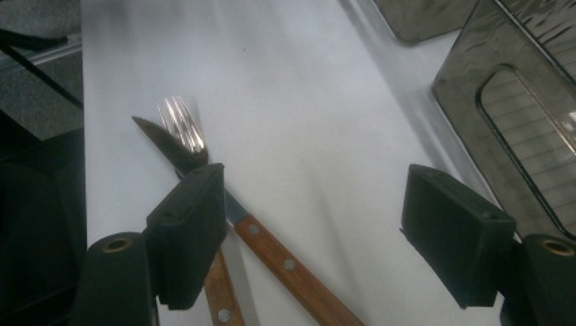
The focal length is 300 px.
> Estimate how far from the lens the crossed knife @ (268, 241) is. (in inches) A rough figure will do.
about 6 in
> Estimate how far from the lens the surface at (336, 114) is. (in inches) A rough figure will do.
about 8 in
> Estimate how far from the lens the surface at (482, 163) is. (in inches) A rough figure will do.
about 7 in
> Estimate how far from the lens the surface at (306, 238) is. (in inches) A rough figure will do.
about 7 in
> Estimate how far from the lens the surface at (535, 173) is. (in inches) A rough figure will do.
about 7 in
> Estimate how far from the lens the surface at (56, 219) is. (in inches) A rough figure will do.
about 9 in
